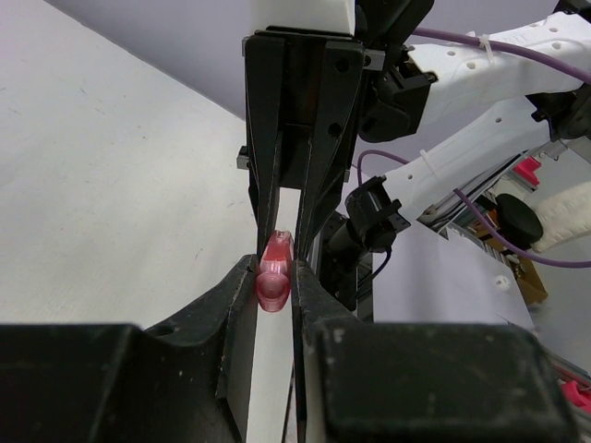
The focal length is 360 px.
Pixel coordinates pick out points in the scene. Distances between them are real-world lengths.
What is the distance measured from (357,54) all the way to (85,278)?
335 millimetres

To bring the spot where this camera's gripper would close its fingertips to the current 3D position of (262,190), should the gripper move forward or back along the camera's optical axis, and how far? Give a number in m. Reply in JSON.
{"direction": "forward", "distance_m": 0.048}

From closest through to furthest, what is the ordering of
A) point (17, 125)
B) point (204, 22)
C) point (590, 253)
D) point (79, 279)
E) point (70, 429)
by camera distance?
point (70, 429) → point (79, 279) → point (17, 125) → point (204, 22) → point (590, 253)

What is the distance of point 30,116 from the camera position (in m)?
0.450

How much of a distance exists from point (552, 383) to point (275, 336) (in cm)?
43.5

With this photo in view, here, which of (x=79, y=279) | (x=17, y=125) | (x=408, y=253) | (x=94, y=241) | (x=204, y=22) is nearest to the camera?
(x=79, y=279)

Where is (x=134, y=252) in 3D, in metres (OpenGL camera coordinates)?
(-0.177, -0.031, -0.414)

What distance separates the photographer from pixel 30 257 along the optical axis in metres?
0.351

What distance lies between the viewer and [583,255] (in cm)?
203.4

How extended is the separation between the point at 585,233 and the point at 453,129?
138.7 cm

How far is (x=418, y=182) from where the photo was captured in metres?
0.474

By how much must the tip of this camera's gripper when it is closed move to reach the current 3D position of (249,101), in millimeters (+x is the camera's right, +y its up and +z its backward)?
(-15, 83, -45)

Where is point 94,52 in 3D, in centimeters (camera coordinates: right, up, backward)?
(-32.2, 28.7, -59.5)

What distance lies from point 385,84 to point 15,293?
1.225 ft

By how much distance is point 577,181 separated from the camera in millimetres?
1834

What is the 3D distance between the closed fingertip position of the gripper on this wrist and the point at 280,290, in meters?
0.025

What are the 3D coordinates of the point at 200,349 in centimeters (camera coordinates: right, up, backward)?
(-1.4, -2.0, -5.8)

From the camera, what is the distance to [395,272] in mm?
674

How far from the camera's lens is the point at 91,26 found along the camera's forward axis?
66.9 cm

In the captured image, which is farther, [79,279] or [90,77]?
[90,77]

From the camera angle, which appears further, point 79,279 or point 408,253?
point 408,253

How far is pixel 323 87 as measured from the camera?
0.622 feet

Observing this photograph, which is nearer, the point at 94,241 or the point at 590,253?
the point at 94,241

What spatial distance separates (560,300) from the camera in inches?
86.89

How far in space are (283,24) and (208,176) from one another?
1.286 ft

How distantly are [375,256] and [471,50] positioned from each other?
40.6cm

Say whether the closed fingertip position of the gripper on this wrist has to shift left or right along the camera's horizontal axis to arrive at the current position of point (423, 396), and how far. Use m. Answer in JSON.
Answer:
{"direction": "right", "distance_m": 0.017}
